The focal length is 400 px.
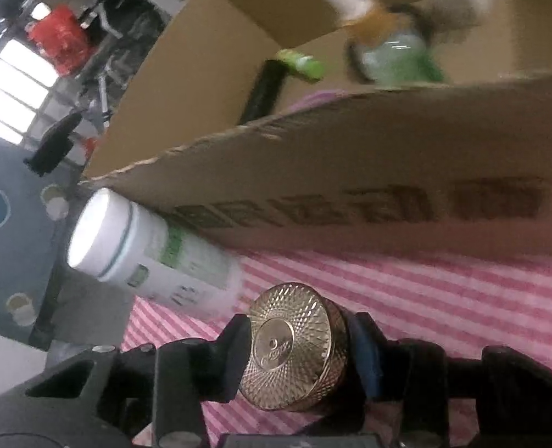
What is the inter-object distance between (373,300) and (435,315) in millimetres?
35

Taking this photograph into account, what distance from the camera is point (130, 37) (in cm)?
146.1

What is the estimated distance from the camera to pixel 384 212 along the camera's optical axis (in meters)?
0.150

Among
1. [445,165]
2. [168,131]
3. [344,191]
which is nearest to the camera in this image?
[445,165]

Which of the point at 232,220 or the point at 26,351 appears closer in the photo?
the point at 232,220

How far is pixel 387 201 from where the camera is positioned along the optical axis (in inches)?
5.48

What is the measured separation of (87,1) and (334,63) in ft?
7.458

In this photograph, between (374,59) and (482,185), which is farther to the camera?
(374,59)

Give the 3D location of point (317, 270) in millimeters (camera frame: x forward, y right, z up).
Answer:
(231, 23, -26)

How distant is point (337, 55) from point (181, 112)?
0.438 feet

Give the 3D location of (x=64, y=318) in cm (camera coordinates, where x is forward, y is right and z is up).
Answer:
(192.4, -112.4, -49.3)

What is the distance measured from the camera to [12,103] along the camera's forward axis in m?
1.838

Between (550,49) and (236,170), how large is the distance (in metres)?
0.185

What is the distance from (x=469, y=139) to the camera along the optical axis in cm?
9.0

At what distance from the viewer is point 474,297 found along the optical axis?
160 mm

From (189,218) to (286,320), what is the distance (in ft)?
0.383

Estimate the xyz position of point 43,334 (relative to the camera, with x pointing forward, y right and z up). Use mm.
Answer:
(1904, -1263, -589)

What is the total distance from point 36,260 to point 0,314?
0.356 meters

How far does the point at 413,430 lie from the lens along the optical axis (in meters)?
0.059

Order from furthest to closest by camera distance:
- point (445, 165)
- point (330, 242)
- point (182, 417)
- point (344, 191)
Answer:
point (330, 242), point (344, 191), point (445, 165), point (182, 417)

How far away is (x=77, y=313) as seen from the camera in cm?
181.7

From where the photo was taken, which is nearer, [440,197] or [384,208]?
[440,197]

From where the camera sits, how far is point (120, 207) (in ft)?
0.716
